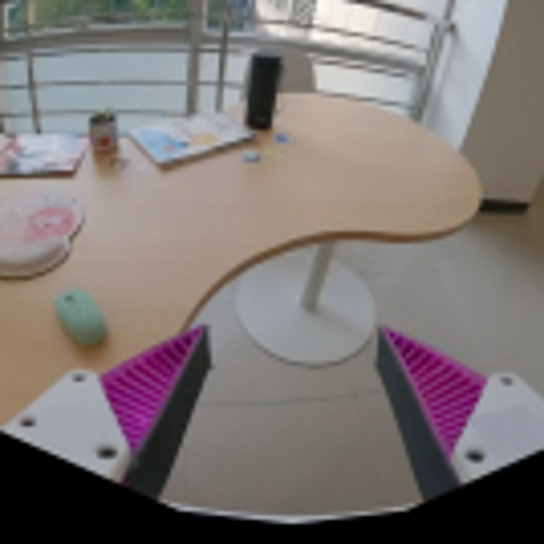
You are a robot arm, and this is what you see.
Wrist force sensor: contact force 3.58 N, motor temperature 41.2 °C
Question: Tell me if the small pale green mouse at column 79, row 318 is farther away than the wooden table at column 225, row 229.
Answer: nope

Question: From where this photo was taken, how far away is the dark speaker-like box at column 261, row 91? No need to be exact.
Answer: around 0.84 m

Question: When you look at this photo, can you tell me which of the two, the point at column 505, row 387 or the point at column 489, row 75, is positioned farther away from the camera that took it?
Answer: the point at column 489, row 75

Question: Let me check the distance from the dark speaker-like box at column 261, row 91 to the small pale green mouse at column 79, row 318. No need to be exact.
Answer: around 0.73 m

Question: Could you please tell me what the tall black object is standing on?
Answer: The wooden table

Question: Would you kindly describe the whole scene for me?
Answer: A curved, light wooden table stands on a tiled floor beside a window with metal railings. Several items rest on it, including magazines or booklets, a small can-like container, a tall black object, a pink-patterned mat and a green mouse. Two gripper fingers with magenta ribbed inner surfaces are visible at the bottom of the view.

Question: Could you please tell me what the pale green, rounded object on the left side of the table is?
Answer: It looks like a computer mouse.

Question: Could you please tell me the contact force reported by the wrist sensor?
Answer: The reported contact force is 3.58 N.

